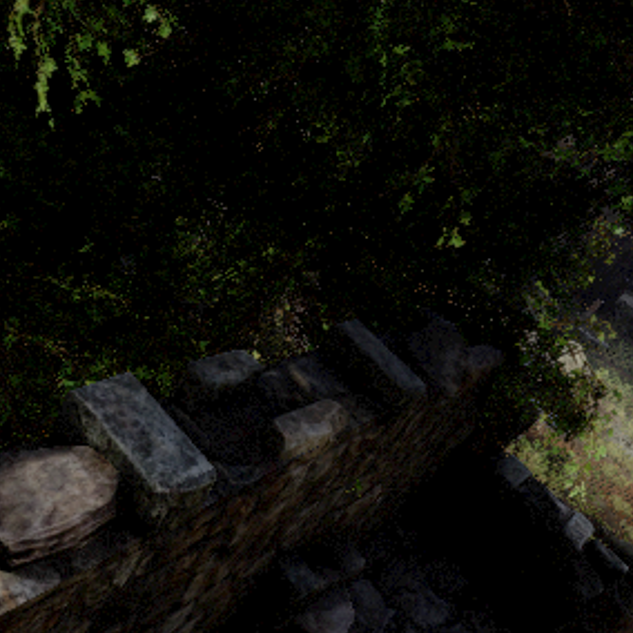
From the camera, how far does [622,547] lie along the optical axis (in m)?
18.7

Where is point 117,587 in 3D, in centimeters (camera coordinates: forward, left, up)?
(369, 105, -138)

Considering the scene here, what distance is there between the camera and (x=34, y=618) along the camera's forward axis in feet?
10.4

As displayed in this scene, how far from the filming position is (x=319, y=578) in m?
6.74

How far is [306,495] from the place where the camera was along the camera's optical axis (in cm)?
544

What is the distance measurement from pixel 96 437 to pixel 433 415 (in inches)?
152

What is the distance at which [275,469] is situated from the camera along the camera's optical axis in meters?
4.35

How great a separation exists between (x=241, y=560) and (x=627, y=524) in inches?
692

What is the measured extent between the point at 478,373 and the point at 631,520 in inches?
635

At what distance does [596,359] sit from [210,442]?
93.5 ft

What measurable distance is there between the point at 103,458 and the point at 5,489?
0.51 m

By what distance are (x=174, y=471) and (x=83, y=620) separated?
3.07 feet

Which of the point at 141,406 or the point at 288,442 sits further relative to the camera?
the point at 288,442

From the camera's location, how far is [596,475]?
70.1 feet

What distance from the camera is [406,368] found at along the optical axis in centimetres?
574

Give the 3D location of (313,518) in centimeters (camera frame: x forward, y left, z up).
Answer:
(620, 7, -168)

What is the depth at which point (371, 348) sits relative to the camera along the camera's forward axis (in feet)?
18.7

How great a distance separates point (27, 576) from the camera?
2.98 metres

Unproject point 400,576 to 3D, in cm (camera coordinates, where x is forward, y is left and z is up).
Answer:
(1097, -113, -375)
